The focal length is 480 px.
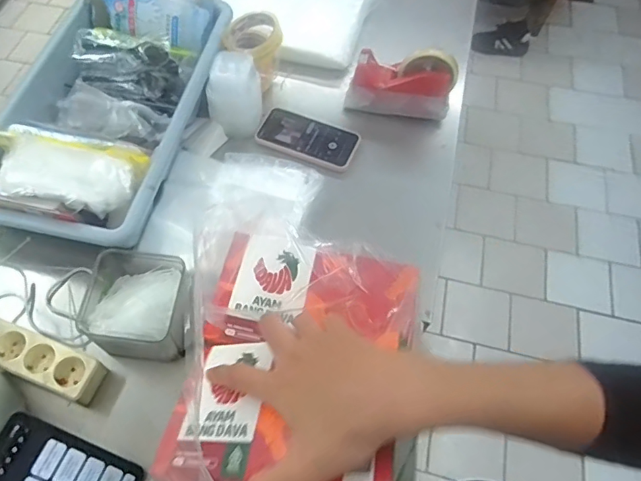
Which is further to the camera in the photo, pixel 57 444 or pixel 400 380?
pixel 57 444

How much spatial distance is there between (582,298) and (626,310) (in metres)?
0.14

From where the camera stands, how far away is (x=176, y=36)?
81.8 centimetres

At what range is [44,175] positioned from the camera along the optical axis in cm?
59.0

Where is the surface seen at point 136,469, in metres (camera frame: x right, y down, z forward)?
(-0.211, 0.262, 0.523)

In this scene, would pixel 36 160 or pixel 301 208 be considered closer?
pixel 36 160

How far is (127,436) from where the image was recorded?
66.6 centimetres

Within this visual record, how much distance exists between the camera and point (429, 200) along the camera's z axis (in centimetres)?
165.7

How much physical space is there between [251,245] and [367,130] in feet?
1.63

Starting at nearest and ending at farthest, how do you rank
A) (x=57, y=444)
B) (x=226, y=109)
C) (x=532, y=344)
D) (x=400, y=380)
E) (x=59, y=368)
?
(x=400, y=380)
(x=57, y=444)
(x=59, y=368)
(x=226, y=109)
(x=532, y=344)

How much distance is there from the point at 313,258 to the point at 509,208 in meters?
1.53

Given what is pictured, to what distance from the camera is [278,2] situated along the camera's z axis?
107.8cm

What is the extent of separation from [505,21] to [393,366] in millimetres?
2333

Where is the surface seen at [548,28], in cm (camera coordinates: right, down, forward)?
(106.2, -99.8, 247.8)

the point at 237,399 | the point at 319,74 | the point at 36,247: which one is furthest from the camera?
the point at 319,74

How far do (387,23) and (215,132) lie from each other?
59.3cm

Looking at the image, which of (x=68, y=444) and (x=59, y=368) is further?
(x=59, y=368)

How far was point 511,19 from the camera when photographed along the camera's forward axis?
225.6 cm

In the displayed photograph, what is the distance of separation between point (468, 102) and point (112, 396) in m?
2.02

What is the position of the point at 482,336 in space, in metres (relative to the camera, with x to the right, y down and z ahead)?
(0.508, 0.308, 1.611)

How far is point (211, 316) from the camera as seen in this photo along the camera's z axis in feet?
1.34

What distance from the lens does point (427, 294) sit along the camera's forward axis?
5.336ft

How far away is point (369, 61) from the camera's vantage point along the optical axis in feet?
2.71
